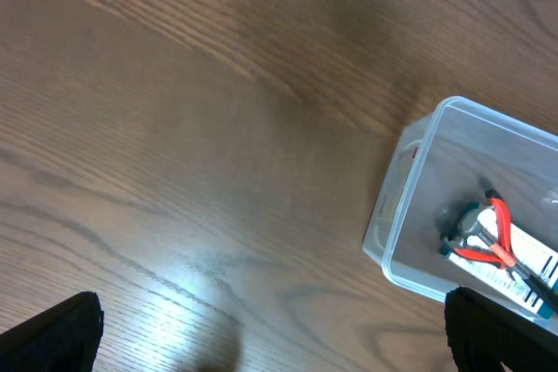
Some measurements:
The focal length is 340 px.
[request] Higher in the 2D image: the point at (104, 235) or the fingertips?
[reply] the point at (104, 235)
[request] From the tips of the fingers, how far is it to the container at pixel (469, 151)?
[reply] 0.401 m
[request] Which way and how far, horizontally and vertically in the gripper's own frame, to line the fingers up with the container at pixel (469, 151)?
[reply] right by 0.229 m; down by 0.070 m
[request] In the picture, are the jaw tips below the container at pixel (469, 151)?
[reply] yes
